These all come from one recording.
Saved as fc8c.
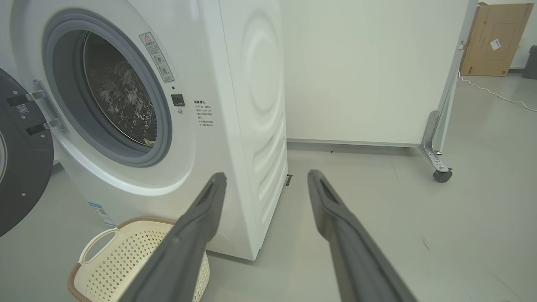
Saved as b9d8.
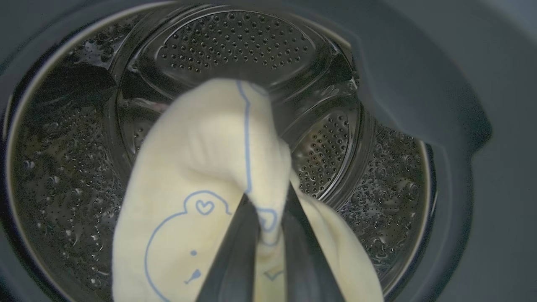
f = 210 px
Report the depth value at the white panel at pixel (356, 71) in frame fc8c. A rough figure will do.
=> Somewhere near 0.89 meters.
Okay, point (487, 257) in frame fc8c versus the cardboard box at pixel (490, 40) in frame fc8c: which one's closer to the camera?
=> That's point (487, 257) in frame fc8c.
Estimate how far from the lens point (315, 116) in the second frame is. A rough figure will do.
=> 0.41 meters or so.
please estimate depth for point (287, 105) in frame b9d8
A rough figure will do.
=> Estimated at 0.39 meters.
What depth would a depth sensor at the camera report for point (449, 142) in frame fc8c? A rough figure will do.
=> It's about 1.08 meters away.
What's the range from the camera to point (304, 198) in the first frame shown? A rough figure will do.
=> Depth: 0.79 meters.
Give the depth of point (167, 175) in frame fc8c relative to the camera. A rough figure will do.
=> The camera is 0.50 meters from point (167, 175) in frame fc8c.
